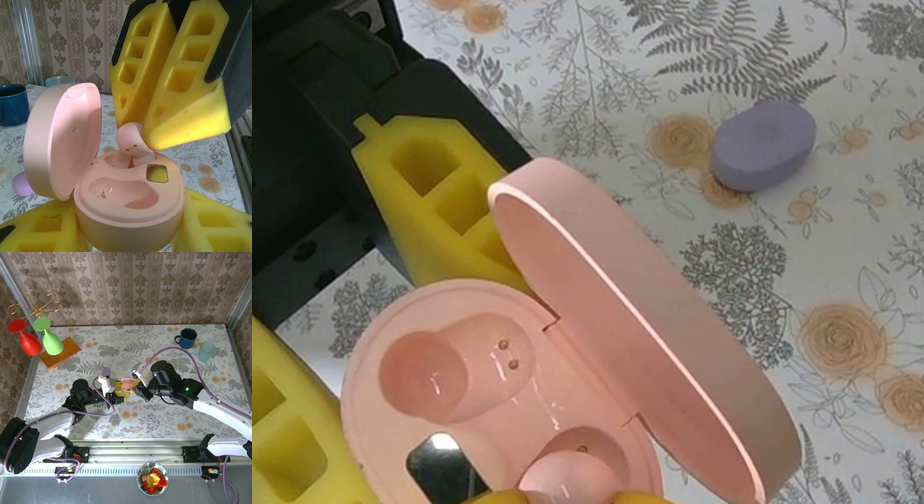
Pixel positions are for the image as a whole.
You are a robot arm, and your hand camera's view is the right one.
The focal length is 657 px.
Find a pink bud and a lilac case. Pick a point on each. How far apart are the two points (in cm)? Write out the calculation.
Pink bud: at (566, 492), depth ≈ 8.6 cm
Lilac case: at (763, 145), depth ≈ 35.4 cm
Difference across the image ≈ 14.8 cm
Depth difference = 35.4 - 8.6 = 26.8 cm
Distance = √(difference across the image² + depth difference²) = √(14.8² + 26.8²) = 30.6 cm
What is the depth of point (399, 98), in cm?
12.3
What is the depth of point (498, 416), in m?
0.105
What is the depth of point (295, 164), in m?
0.140
